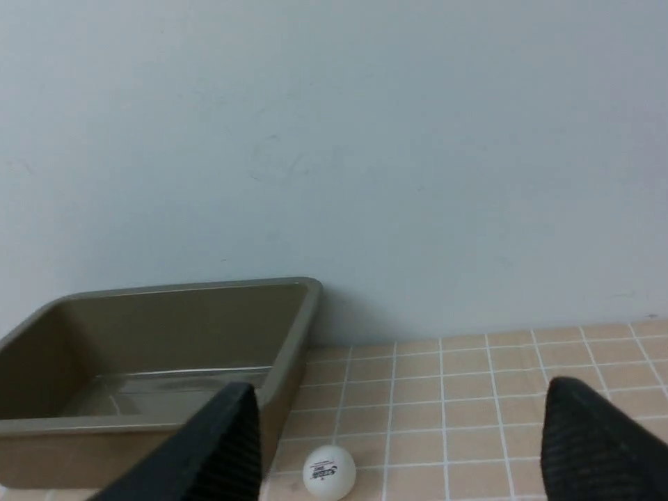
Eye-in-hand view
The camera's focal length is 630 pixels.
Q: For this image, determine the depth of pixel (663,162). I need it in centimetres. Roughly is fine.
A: 57 centimetres
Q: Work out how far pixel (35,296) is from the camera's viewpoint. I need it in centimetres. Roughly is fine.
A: 72 centimetres
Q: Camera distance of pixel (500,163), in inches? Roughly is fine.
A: 23 inches
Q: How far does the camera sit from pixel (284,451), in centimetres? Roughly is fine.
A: 55 centimetres
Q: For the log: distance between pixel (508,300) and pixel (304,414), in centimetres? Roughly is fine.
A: 24 centimetres
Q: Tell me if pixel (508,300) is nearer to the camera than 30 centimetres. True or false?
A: False
